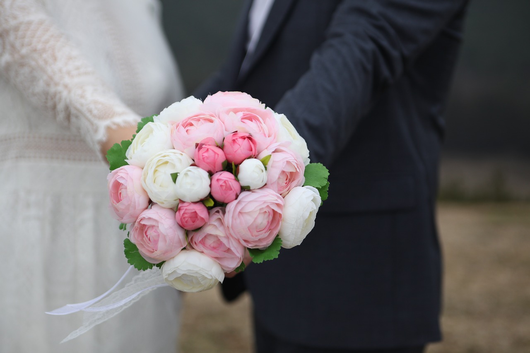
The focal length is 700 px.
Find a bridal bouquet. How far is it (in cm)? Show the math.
Location: (213, 189)
Edge pixels: (113, 216), (321, 165)
Apparent span = √((321 − 113)² + (216 − 165)²) = 214 px
Real span ≈ 20.6 cm
Depth = focal length × real span / apparent span = 700 × 20.6 / 214 = 67.4 cm
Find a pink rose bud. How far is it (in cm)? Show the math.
Location: (230, 101)
Edge pixels: (204, 102), (264, 104)
Apparent span = √((264 − 204)² + (104 − 102)²) = 60 px
Real span ≈ 6.2 cm
Depth = focal length × real span / apparent span = 700 × 6.2 / 60 = 72.3 cm
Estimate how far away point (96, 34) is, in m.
1.069
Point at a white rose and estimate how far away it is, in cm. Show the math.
Location: (192, 272)
Edge pixels: (162, 269), (224, 274)
Apparent span = √((224 − 162)² + (274 − 269)²) = 62 px
Real span ≈ 6.0 cm
Depth = focal length × real span / apparent span = 700 × 6.0 / 62 = 67.7 cm
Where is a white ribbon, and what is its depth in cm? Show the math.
Location: (113, 300)
Edge pixels: (61, 342), (160, 274)
Apparent span = √((160 − 61)² + (342 − 274)²) = 120 px
Real span ≈ 12.5 cm
Depth = focal length × real span / apparent span = 700 × 12.5 / 120 = 72.9 cm
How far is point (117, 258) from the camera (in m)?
1.071
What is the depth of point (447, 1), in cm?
98.3
